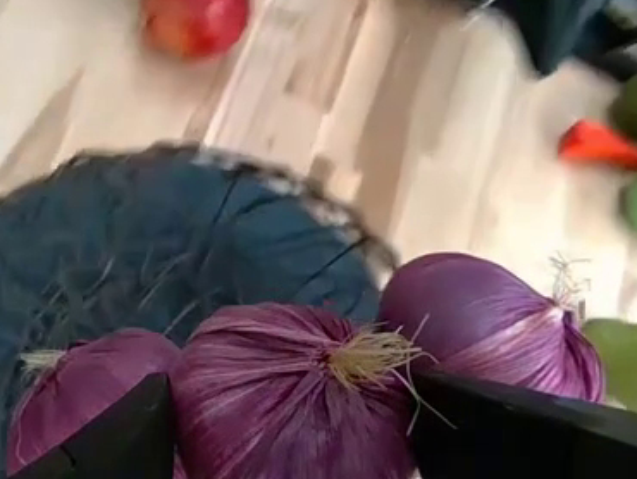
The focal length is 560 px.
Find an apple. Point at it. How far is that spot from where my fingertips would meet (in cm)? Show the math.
Where the fingertips would meet: at (291, 393), depth ~ 10.9 cm
Apple: at (195, 16), depth ~ 38.6 cm
Ahead = object depth - fingertip depth = 38.6 - 10.9 = 27.7 cm
Right of the fingertips ~ -4.0 cm
Down from the fingertips ~ -21.5 cm
Total distance = sqrt(ahead**2 + right**2 + down**2) = sqrt(27.7**2 + (-4.0)**2 + (-21.5)**2) = 35.3 cm
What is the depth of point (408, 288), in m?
0.12
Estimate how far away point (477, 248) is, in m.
0.48
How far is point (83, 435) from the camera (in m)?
0.08
